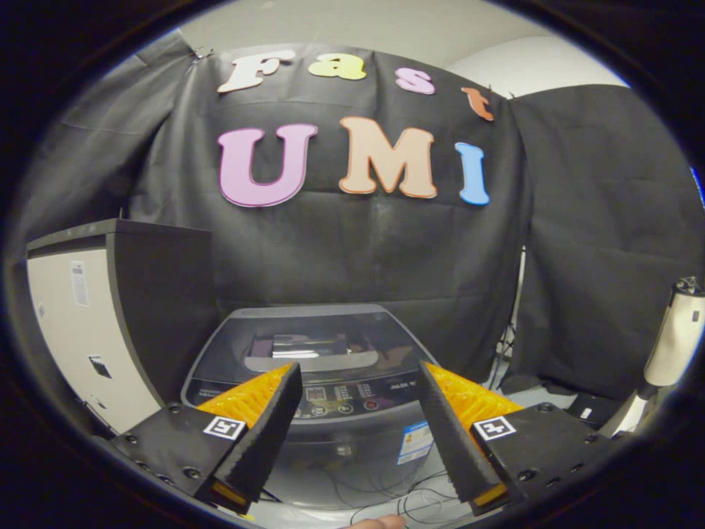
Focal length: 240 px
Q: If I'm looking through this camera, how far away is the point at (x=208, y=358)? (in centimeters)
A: The depth is 30.2 cm.
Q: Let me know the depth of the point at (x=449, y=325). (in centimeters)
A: It's roughly 81.9 cm from the lens.
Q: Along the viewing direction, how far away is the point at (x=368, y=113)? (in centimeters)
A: Maybe 66.0 cm.
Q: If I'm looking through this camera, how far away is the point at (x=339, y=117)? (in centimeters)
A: The depth is 63.7 cm.
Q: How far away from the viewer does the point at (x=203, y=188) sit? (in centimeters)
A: About 59.1 cm from the camera.
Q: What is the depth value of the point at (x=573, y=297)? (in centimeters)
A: It's about 71.9 cm away.
